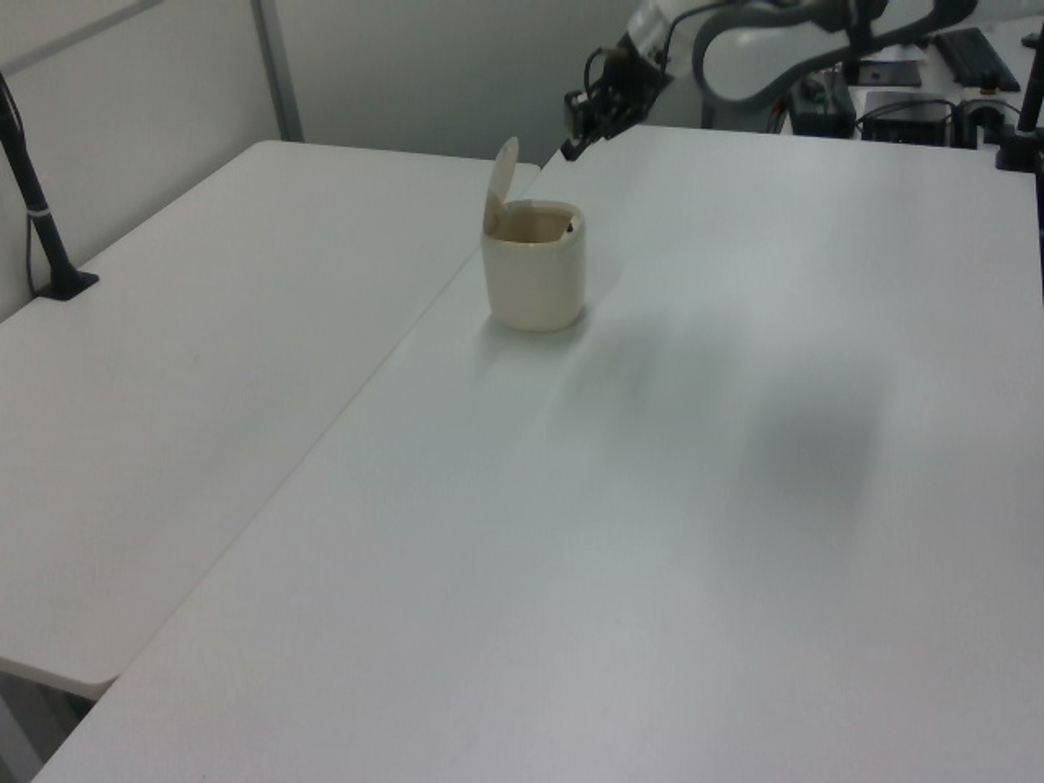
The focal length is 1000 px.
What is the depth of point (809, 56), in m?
0.914
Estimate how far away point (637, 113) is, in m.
1.188
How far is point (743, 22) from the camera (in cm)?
92.4
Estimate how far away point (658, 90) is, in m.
1.107
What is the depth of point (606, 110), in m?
1.145
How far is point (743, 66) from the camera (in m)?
0.932
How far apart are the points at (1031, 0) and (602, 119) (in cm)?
45.4
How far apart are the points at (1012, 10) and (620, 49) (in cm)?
39.3
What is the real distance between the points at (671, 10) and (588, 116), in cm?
17.5
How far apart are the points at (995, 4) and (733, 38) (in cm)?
22.4
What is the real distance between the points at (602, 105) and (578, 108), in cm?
3.5
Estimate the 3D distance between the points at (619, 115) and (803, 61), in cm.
28.6
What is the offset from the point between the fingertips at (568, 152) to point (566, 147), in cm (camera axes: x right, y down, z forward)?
-0.3, -0.2, -1.6
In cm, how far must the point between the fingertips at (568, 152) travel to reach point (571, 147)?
2.3
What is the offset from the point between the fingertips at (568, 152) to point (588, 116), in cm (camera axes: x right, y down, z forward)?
2.0, -2.9, -5.4
